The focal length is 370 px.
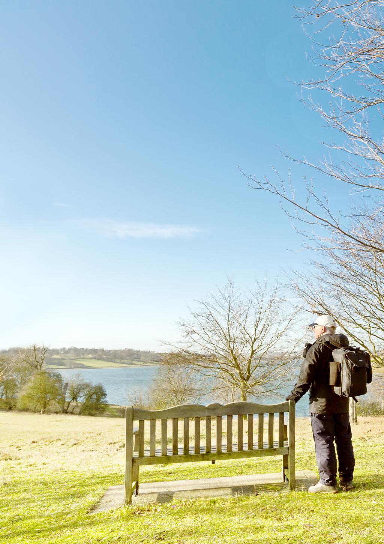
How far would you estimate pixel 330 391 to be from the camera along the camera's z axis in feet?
13.2

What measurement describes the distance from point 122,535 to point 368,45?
4846 millimetres

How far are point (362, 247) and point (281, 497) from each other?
3277 millimetres

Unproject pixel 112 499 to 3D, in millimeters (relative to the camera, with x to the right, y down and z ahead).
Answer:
(-900, 2585, 4184)

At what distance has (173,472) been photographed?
19.6 ft

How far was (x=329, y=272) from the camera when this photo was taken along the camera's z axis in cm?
1160

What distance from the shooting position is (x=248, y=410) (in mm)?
4125

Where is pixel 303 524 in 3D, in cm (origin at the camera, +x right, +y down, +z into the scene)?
(92, 209, 306)

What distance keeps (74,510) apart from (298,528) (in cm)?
238

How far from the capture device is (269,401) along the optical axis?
685 inches

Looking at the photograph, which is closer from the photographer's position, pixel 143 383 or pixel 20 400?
pixel 20 400

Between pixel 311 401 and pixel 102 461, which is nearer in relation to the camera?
pixel 311 401

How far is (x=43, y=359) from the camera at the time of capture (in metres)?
43.4

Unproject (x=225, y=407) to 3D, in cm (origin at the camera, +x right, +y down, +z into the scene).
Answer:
(37, 151, 411)

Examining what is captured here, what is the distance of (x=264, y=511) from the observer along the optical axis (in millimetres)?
3439

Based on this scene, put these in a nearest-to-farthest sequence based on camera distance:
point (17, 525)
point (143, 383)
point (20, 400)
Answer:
1. point (17, 525)
2. point (20, 400)
3. point (143, 383)

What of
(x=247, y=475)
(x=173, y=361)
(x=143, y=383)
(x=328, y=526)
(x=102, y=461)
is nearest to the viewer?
(x=328, y=526)

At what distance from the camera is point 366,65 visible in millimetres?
3604

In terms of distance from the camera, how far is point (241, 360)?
47.9ft

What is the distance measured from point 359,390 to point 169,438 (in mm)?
10698

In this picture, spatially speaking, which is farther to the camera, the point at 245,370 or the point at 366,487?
the point at 245,370

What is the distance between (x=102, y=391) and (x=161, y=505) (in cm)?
3829

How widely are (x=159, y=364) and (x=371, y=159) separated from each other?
11957 mm
